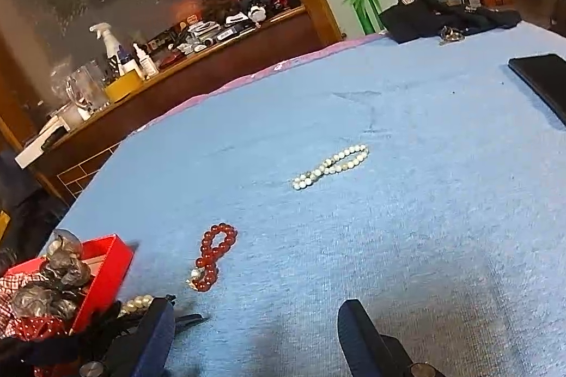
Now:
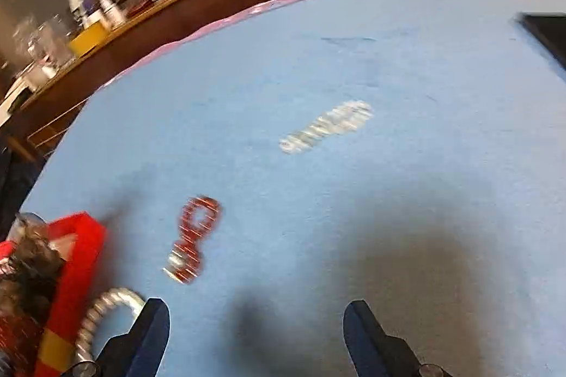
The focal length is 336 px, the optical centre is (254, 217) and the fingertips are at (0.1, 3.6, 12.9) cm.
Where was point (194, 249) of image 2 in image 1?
[213, 265]
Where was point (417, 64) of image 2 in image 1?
[416, 112]
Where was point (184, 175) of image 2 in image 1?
[205, 208]
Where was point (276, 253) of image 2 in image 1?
[284, 270]
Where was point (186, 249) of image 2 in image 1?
[205, 265]
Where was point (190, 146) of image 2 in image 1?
[212, 184]
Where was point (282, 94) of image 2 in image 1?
[295, 141]
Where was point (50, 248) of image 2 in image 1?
[81, 262]
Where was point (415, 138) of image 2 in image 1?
[409, 174]
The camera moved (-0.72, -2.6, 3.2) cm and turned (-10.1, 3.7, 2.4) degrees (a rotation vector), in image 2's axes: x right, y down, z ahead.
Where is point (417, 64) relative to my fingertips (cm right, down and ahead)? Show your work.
In image 1: (416, 112)
Lens distortion: too large to triangulate
Depth ≈ 24.8 cm
Right of the camera ≈ 14.3 cm
Down from the camera ≈ -13.5 cm
From the fingertips = (right, down, depth) − fingertips = (14.3, -13.5, 24.8) − (0.1, 3.6, 12.9) = (14.2, -17.1, 11.9) cm
If I closed now, would that point be between the fingertips? no
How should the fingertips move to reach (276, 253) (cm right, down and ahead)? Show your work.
In image 1: (284, 270)
Lens distortion: small
Without the rotation = (284, 270) rotated by (10.1, -3.7, -2.4) degrees = (263, 209)
Disparity in y = 209 − 253 = -44 px
Pixels from centre = 209 − 217 = -8 px
Depth = (focal length × move down − pixels from centre × move ahead) / disparity = (336 × (-2.6) − (-8) × 3.2) / (-44) = (-873.6 − (-25.6)) / (-44) = -848 / (-44) = 19.3 cm
Right of the camera = (x − centre x) × depth / focal length = (276 − 254) × 19.3 / 336 = 1.3 cm
Down from the camera = (y − centre y) × depth / focal length = (253 − 217) × 19.3 / 336 = 2.1 cm
From the fingertips = (right, down, depth) − fingertips = (1.3, 2.1, 19.3) − (0.1, 3.6, 12.9) = (1.2, -1.5, 6.4) cm
If I closed now, would that point be between the fingertips? no
